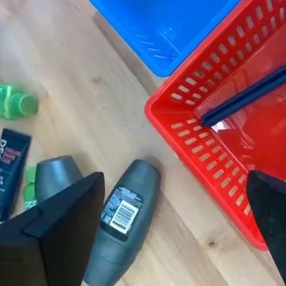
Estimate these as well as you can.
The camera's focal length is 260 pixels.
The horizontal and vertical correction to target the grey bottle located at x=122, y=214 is 3.9 centimetres left and 7.1 centimetres down.
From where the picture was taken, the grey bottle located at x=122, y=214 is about 20.7 centimetres away.
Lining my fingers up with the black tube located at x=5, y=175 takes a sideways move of 18.1 centimetres left.
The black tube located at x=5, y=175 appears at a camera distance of 28.5 centimetres.
